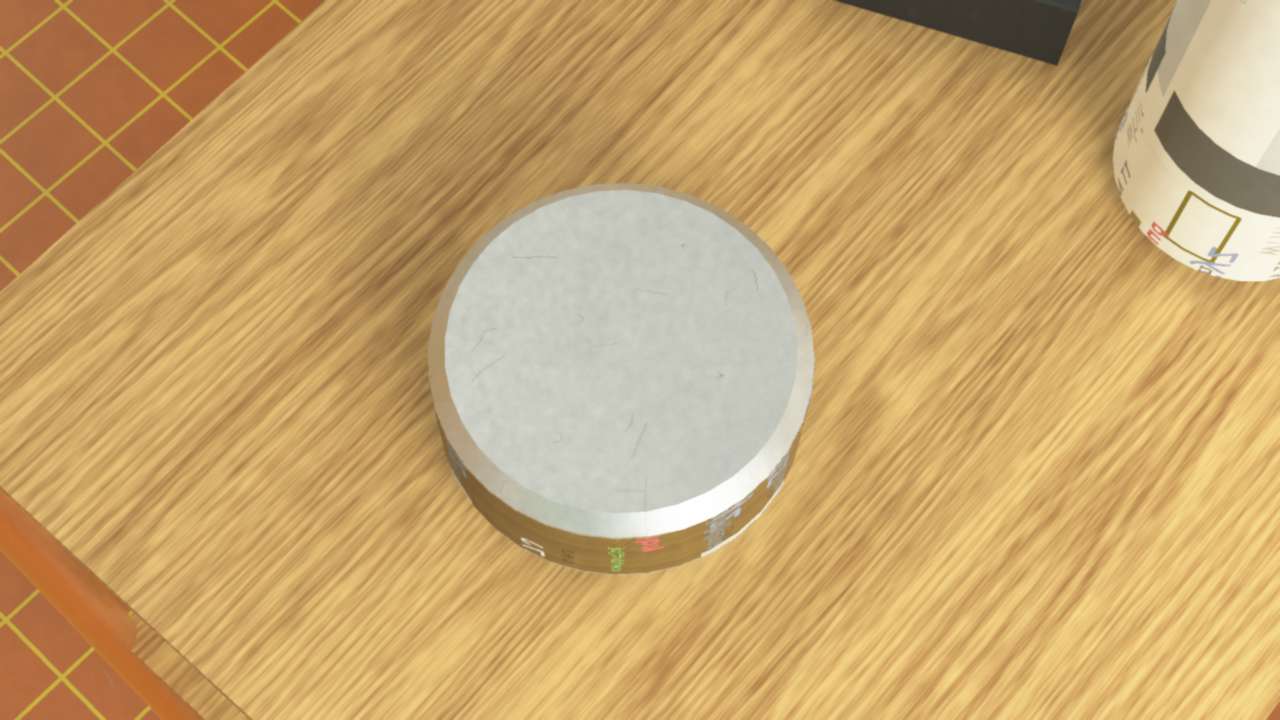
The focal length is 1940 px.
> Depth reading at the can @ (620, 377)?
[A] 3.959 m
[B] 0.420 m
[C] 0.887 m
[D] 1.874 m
[B] 0.420 m
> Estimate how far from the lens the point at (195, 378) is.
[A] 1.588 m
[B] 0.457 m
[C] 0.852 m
[B] 0.457 m
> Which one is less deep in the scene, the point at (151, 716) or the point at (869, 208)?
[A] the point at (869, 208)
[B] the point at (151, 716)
[A] the point at (869, 208)
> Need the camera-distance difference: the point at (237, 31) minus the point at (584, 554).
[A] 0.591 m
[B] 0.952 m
[A] 0.591 m
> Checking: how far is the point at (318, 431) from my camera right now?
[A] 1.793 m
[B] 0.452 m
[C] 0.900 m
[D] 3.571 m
[B] 0.452 m
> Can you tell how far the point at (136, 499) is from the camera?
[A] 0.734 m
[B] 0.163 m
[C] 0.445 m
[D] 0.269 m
[C] 0.445 m
